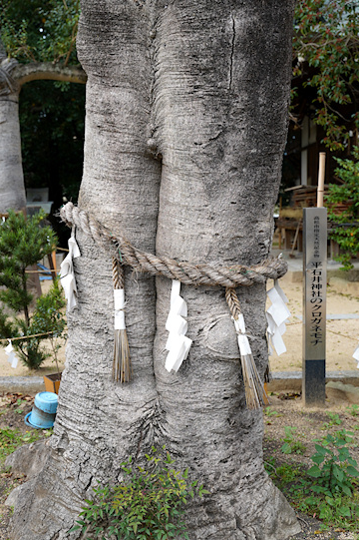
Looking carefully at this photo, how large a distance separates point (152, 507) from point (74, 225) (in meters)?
1.31

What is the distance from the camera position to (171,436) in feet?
8.19

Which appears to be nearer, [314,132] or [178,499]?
[178,499]

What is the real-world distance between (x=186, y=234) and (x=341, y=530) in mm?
1538

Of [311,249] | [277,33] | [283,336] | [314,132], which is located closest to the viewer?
[277,33]

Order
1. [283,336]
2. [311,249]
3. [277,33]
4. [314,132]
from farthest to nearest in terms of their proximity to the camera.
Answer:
1. [314,132]
2. [283,336]
3. [311,249]
4. [277,33]

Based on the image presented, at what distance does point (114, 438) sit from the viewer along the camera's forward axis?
2510mm

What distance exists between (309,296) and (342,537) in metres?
2.23

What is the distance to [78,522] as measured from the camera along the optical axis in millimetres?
2283

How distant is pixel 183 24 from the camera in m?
2.29

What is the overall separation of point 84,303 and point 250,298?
2.56ft

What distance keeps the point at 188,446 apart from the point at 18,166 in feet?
22.0

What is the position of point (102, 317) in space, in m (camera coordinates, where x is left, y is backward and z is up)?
(0.36, -2.59, -0.22)

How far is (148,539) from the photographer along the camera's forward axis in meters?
2.39

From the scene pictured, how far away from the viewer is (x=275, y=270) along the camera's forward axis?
8.16 feet

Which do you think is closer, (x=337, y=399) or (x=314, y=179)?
(x=337, y=399)

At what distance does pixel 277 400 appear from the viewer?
4.46 m

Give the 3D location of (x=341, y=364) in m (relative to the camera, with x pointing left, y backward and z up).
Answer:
(-1.60, -5.50, -0.93)

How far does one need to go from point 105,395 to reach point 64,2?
7394 millimetres

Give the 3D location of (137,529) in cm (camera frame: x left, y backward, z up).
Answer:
(17, -223, -106)

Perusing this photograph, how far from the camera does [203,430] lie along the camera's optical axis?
2465 mm

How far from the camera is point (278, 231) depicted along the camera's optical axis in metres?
13.9

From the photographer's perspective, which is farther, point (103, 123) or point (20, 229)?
point (20, 229)
